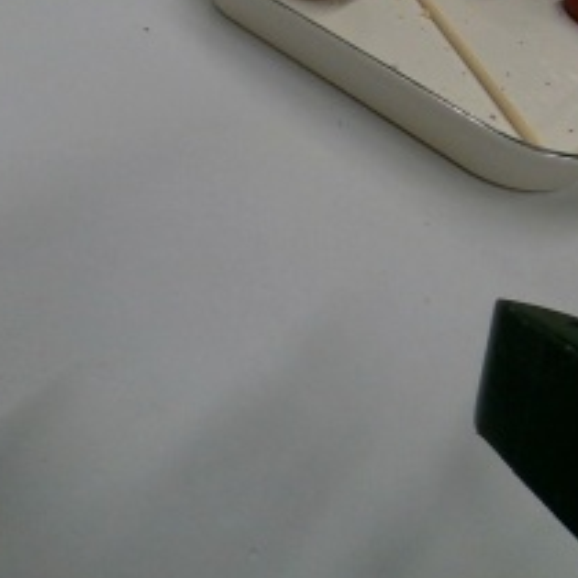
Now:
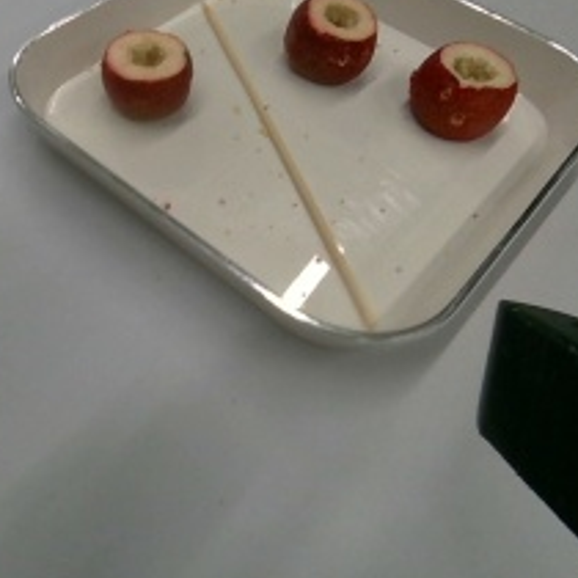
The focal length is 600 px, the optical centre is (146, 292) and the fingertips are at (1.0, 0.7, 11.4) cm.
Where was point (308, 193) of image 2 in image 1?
[476, 64]
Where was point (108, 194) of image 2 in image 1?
[284, 54]
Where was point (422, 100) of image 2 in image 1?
out of view
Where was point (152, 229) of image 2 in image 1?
[330, 84]
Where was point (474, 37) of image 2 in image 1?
out of view
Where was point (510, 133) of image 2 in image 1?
out of view
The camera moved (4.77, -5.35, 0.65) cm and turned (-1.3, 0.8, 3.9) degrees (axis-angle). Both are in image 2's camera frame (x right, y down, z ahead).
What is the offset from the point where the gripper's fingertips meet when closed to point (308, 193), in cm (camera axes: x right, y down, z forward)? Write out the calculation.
Same point in image 1: (476, 64)
Lens distortion: small
Without the rotation = (476, 64) rotated by (1.3, -0.8, -3.9) degrees = (451, 28)
Parallax in y = 28 - 193 = -165 px
Pixels from centre = 28 - 292 = -264 px
Depth = (focal length * move down - pixels from centre * move ahead) / parallax = (600 * (-5.35) - (-264) * 0.65) / (-165) = (-3210 - (-171.6)) / (-165) = -3038.4 / (-165) = 18.4 cm
Right of the camera = (x - centre x) * depth / focal length = (308 - 146) * 18.4 / 600 = 5.0 cm
Down from the camera = (y - centre y) * depth / focal length = (193 - 292) * 18.4 / 600 = -3.0 cm
From the fingertips = (right, down, depth) - fingertips = (5.0, -3.0, 18.4) - (1.0, 0.7, 11.4) = (4.0, -3.7, 7.0) cm
Would closing now pinch that exact spot? no
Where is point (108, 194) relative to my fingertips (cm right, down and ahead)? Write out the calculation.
Same point in image 1: (284, 54)
Lens distortion: small
Without the rotation = (284, 54) rotated by (1.3, -0.8, -3.9) degrees = (259, 30)
Parallax in y = 30 - 194 = -164 px
Pixels from centre = 30 - 292 = -262 px
Depth = (focal length * move down - pixels from centre * move ahead) / parallax = (600 * (-5.35) - (-262) * 0.65) / (-164) = (-3210 - (-170.3)) / (-164) = -3039.7 / (-164) = 18.5 cm
Right of the camera = (x - centre x) * depth / focal length = (108 - 146) * 18.5 / 600 = -1.2 cm
Down from the camera = (y - centre y) * depth / focal length = (194 - 292) * 18.5 / 600 = -3.0 cm
From the fingertips = (right, down, depth) - fingertips = (-1.2, -3.0, 18.5) - (1.0, 0.7, 11.4) = (-2.2, -3.7, 7.1) cm
Would closing now pinch that exact spot? no
